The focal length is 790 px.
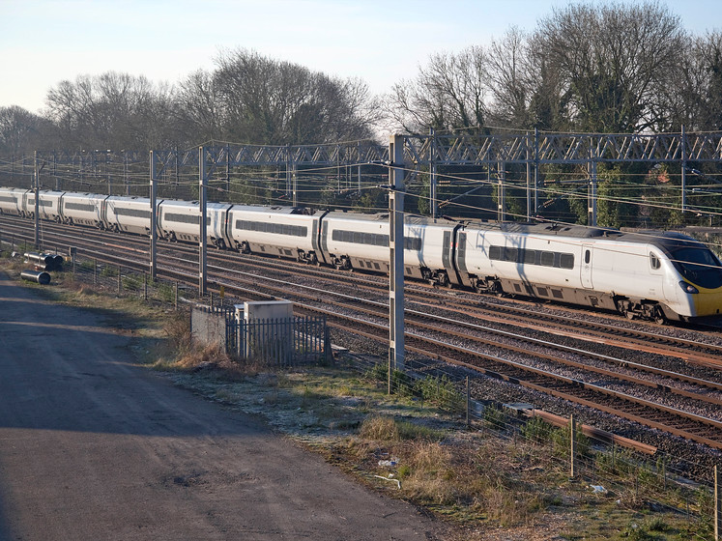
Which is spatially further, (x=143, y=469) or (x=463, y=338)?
(x=463, y=338)

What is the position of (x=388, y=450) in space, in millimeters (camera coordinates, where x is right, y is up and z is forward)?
(417, -2778, 12216)

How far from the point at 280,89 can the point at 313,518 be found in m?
59.0

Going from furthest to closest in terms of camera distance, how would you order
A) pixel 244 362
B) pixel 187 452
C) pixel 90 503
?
pixel 244 362, pixel 187 452, pixel 90 503

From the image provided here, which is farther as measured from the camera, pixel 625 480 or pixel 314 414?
pixel 314 414

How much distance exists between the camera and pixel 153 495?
412 inches

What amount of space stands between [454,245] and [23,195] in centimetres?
5568

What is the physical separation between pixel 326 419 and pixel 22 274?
2734 cm

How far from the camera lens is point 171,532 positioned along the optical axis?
9.19 meters

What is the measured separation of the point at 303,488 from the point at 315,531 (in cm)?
154

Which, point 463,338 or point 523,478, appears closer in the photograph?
point 523,478

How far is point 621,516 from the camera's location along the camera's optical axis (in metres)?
9.64

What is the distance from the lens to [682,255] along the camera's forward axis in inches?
874

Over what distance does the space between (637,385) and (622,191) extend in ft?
102

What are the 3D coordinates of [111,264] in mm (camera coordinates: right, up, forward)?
(-12736, 321, 40602)

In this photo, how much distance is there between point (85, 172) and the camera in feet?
212

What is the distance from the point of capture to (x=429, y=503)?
33.3 feet

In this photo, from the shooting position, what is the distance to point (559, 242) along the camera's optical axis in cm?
2547

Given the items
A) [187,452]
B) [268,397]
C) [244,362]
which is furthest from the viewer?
[244,362]

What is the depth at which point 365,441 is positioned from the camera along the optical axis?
496 inches

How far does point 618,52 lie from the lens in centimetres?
4788

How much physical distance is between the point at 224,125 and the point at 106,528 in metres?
61.4

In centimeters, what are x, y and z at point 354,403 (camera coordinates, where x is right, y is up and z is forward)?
(-13, -256, 1525)
